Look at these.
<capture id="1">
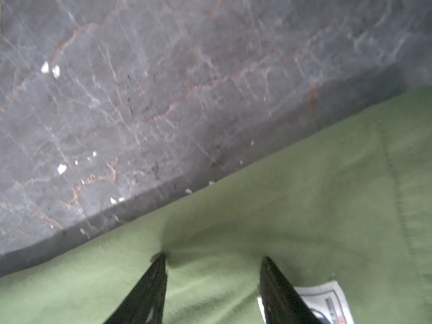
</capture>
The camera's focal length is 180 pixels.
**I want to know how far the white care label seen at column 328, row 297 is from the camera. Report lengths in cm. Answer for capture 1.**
Its depth is about 9.1 cm.

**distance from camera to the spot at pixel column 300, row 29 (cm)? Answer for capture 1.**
Around 7.8 cm.

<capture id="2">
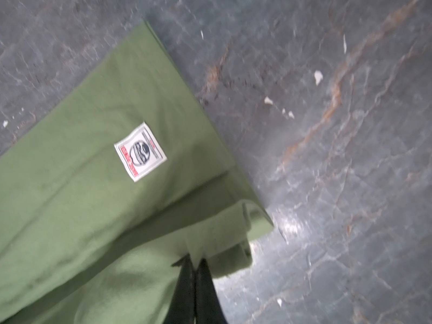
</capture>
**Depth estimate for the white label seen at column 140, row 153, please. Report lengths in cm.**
Estimated at 17.6 cm.

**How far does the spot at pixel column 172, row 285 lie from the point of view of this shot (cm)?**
The camera is 16.0 cm from the spot at pixel column 172, row 285.

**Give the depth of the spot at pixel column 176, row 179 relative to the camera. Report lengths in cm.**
About 17.6 cm.

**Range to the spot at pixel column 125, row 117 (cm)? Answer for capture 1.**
I'd say 9.8 cm.

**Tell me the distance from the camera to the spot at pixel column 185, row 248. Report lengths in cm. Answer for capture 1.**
Looks like 10.1 cm.

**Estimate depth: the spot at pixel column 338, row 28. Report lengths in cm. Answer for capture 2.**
17.6 cm, roughly.

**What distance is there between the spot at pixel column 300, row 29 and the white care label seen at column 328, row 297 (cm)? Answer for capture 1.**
Roughly 11.8 cm in a straight line.

